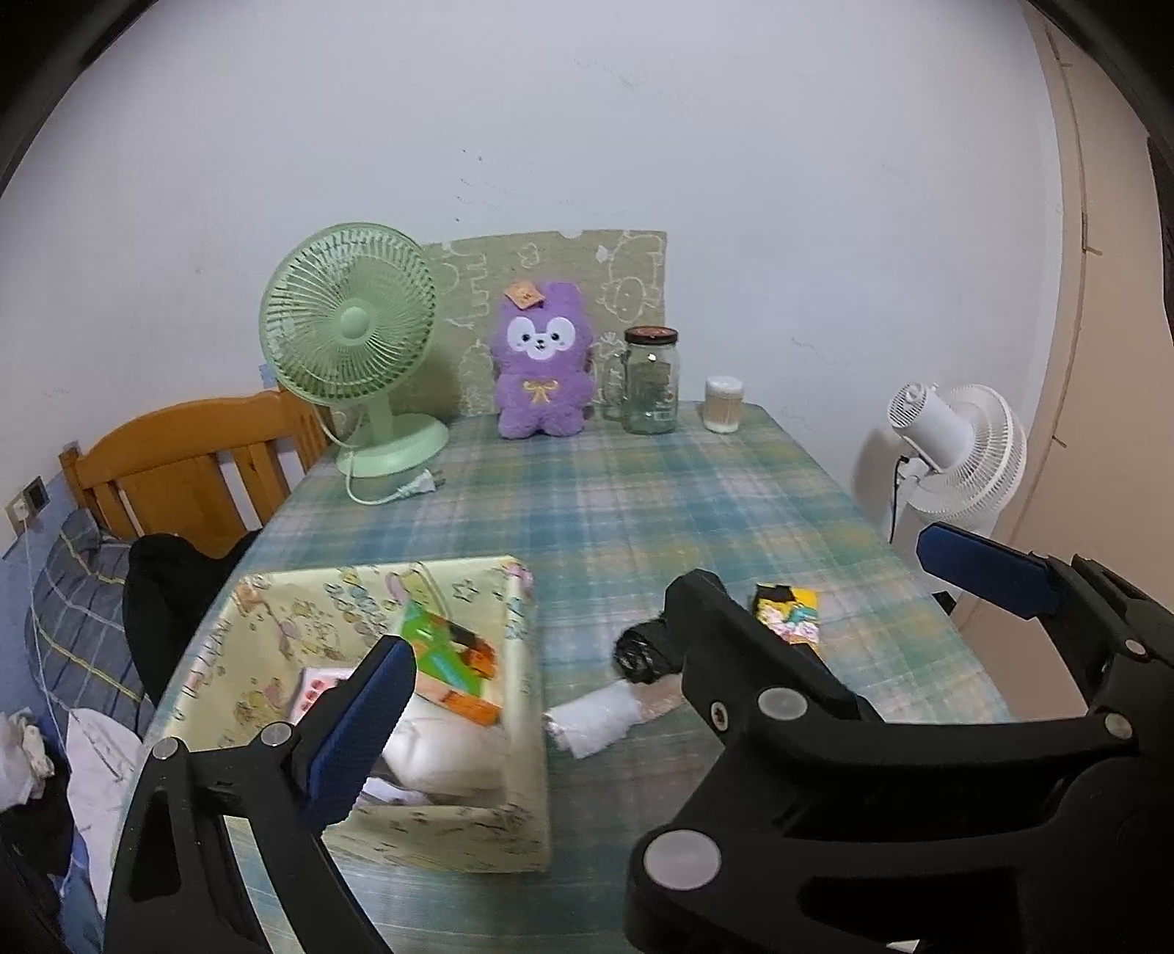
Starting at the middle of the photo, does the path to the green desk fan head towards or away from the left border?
towards
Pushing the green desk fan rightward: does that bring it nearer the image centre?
yes
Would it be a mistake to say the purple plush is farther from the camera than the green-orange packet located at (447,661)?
no
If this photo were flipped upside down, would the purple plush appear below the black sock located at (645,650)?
yes
